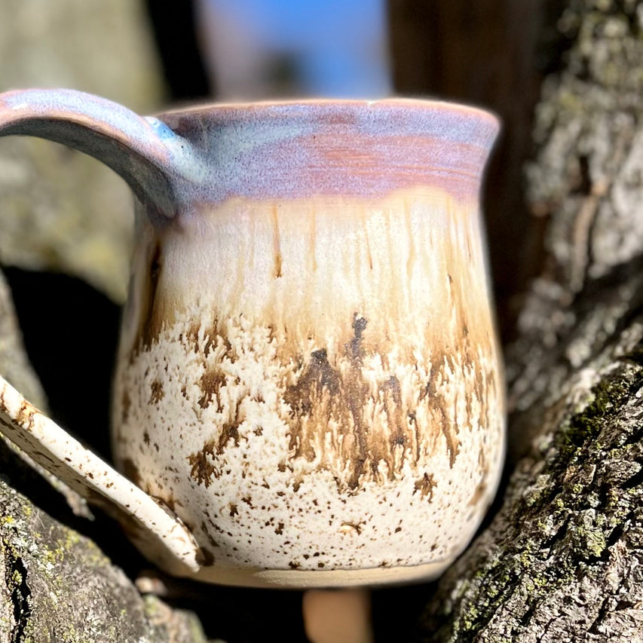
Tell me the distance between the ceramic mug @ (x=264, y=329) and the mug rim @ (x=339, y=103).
approximately 5.1 centimeters

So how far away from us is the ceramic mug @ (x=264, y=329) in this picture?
approximately 29.5 centimeters

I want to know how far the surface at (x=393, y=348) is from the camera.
approximately 29.6 centimeters

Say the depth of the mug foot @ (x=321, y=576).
approximately 30.6 centimeters

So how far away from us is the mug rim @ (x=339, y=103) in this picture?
approximately 28.9 centimeters

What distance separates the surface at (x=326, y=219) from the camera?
approximately 29.5 centimeters

